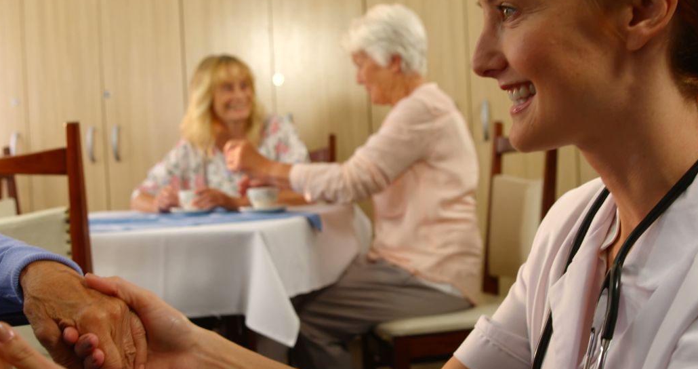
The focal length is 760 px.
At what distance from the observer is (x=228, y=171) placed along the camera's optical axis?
10.4 ft

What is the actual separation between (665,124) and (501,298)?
1.81 m

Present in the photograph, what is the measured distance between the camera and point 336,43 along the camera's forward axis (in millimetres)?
3808

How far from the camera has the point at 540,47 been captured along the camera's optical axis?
2.51 ft

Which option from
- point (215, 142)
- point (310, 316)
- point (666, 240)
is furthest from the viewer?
point (215, 142)

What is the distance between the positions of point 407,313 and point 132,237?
0.83 meters

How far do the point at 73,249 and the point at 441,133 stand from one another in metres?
1.25

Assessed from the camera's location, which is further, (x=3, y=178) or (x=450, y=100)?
(x=3, y=178)

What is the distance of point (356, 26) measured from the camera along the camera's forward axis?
267 cm

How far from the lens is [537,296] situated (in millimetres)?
921

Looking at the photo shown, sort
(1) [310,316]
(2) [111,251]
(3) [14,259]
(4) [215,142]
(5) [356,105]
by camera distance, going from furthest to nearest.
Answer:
(5) [356,105] → (4) [215,142] → (1) [310,316] → (2) [111,251] → (3) [14,259]

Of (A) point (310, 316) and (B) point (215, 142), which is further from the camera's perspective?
(B) point (215, 142)

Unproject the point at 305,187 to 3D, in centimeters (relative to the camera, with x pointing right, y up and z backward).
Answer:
(-14, -1, -251)

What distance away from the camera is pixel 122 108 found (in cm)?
397

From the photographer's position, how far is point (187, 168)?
10.5 ft

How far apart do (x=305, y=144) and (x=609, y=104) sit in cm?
312

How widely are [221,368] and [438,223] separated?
4.77 feet

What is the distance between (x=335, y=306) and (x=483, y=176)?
1.57 meters

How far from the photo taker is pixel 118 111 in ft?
13.1

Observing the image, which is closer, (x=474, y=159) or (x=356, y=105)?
(x=474, y=159)

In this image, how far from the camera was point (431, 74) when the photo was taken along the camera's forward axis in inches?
145

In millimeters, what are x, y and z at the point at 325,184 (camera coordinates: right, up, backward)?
(-77, 1, -2484)

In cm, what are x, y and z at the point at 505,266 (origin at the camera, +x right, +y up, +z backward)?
(53, -28, -257)
